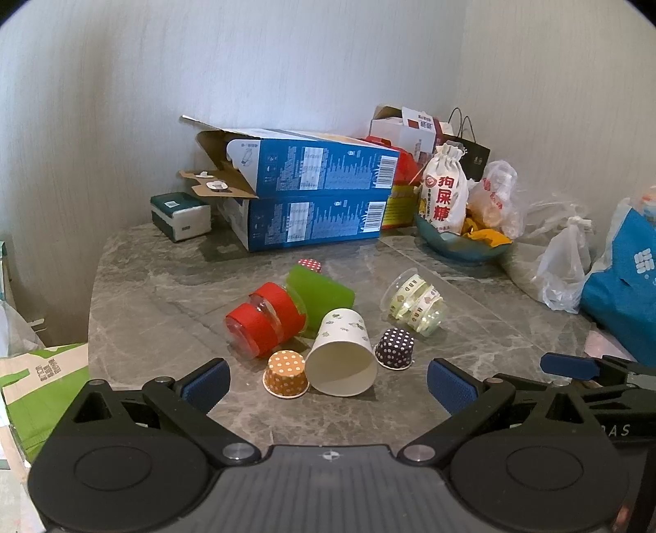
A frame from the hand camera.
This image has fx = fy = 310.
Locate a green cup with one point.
<320, 297>
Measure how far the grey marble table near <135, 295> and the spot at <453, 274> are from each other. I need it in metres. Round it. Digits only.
0.57
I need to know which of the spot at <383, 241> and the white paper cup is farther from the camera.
spot at <383, 241>
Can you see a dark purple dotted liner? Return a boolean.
True
